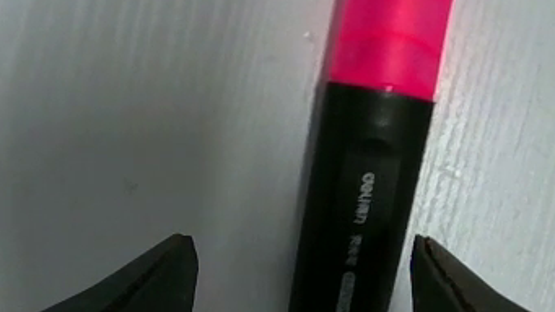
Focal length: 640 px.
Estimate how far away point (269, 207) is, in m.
0.166
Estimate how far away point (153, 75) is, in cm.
16.1
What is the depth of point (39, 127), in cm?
16.0
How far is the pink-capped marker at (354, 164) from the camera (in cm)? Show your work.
Real span ≈ 2.6 cm
Edge pixels: (312, 157), (416, 176)
Apparent span = √((416 − 312)² + (176 − 157)²) = 106 px
Depth = focal length × real span / apparent span = 640 × 2.6 / 106 = 15.7 cm
